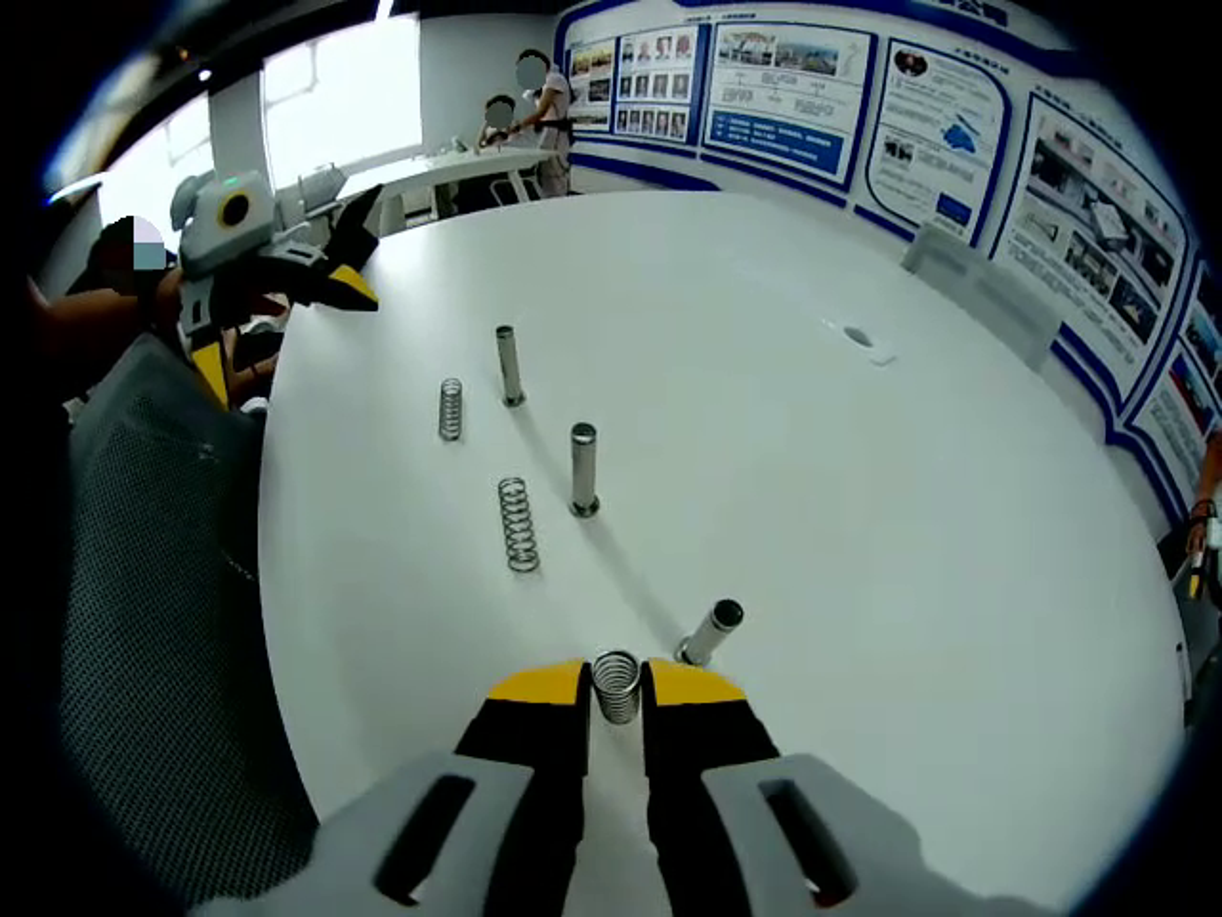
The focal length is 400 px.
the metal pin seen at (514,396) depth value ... 270 millimeters.
